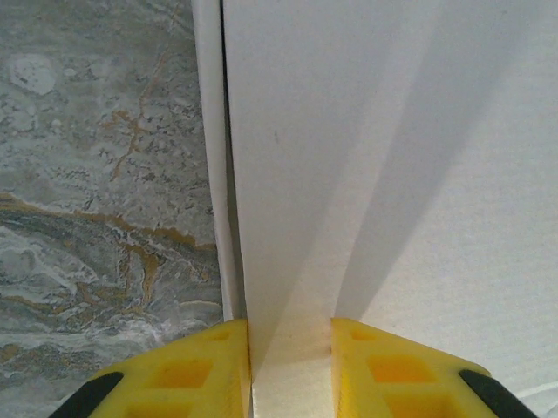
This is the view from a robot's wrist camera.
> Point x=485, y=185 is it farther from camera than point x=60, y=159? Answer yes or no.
Yes.
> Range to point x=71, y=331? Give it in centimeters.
11.0cm.
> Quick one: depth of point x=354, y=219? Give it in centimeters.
11.7cm.
